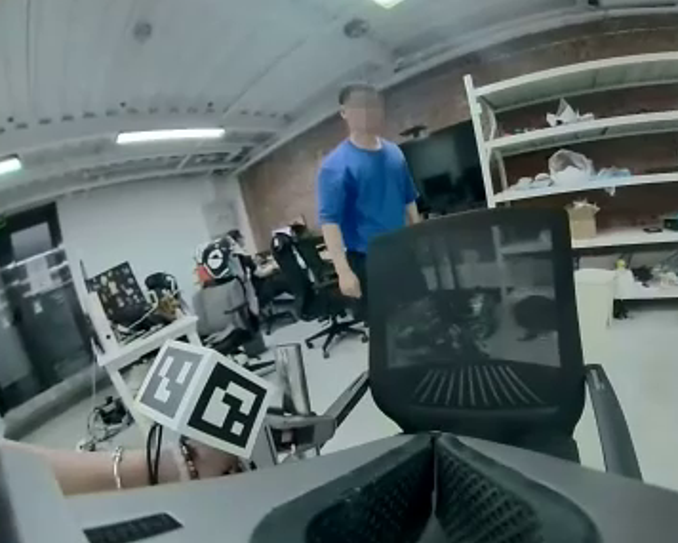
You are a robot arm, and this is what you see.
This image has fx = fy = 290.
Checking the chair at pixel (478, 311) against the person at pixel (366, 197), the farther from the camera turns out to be the person.
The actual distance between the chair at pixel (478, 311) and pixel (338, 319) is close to 2.62 m.
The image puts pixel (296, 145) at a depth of 4.61 m.
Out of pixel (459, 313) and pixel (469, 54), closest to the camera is pixel (459, 313).
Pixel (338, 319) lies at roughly 3.14 m from the camera.
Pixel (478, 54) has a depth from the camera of 2.44 m.
